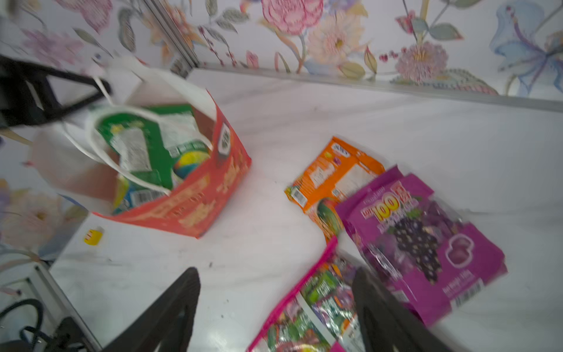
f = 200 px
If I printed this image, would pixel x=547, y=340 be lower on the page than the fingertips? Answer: yes
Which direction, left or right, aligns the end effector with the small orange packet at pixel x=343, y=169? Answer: right
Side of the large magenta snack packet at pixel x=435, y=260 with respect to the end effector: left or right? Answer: right
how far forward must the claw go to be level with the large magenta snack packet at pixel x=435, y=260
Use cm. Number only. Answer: 11.9
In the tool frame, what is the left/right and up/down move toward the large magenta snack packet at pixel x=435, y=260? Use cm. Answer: 20.7 right, 12.7 down
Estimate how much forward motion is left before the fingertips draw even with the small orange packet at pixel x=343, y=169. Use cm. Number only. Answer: 28.0
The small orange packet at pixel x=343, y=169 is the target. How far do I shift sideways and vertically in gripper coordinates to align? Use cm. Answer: 12.9 right, 8.3 down
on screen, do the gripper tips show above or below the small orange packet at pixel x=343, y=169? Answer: below
